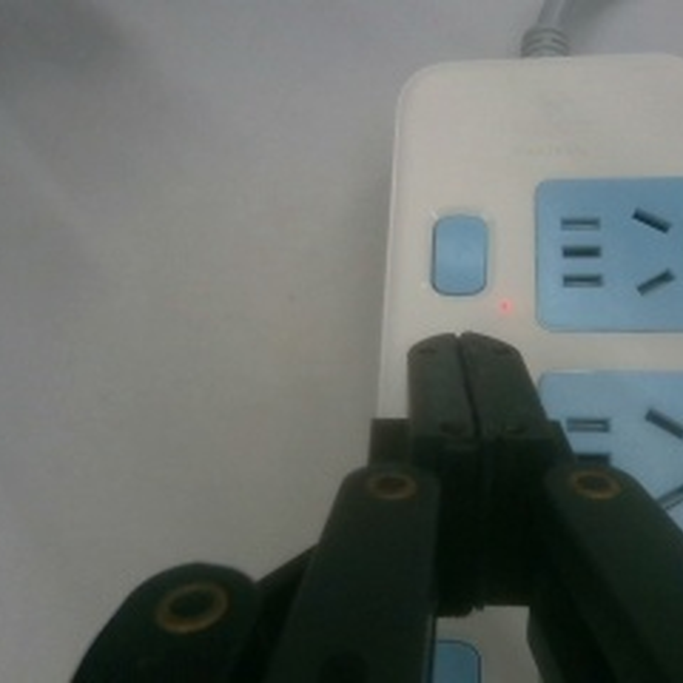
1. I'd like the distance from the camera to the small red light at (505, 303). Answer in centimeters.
12.5 cm
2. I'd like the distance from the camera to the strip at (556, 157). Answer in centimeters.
13.2 cm
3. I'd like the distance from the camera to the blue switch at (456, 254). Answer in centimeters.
12.9 cm
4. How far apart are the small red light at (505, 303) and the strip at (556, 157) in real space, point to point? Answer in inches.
1.4 in
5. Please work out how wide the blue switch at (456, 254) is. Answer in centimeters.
1.1 cm
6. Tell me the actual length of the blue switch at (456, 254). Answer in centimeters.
1.8 cm
